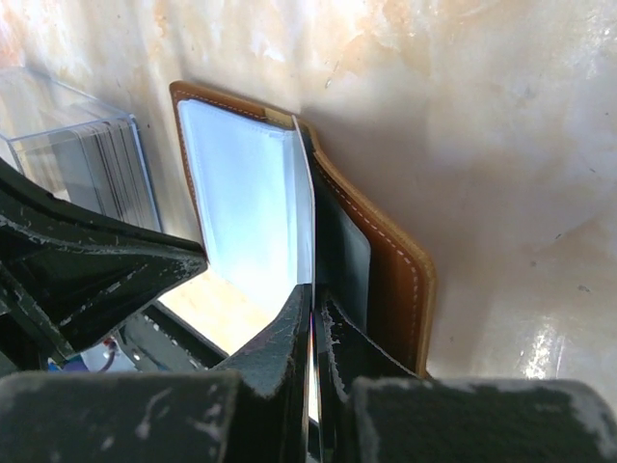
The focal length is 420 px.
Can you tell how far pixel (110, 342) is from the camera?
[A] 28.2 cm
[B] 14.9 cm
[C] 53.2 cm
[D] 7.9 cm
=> C
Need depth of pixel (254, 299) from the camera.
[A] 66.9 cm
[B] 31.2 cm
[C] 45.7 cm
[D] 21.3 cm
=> D
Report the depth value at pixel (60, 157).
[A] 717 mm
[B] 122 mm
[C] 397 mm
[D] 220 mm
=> D
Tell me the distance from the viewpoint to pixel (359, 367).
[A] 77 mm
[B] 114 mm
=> A
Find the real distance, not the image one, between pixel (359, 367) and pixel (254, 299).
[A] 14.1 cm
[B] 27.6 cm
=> A
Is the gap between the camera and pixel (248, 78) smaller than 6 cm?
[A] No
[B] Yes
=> A
